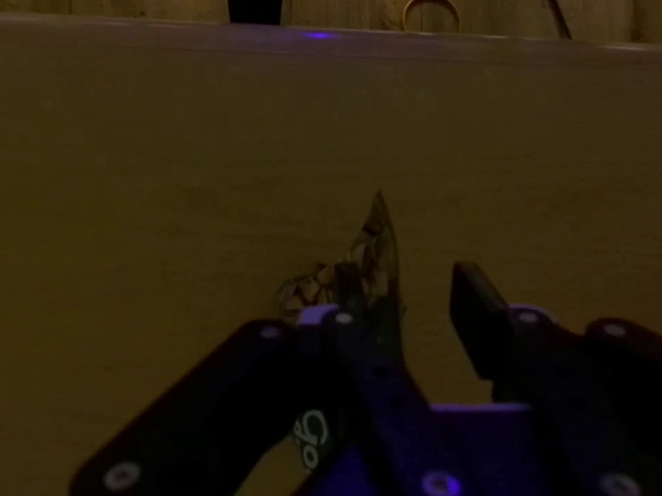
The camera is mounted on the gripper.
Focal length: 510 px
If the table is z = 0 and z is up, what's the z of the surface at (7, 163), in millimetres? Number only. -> 0
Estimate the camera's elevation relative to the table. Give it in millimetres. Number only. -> 329
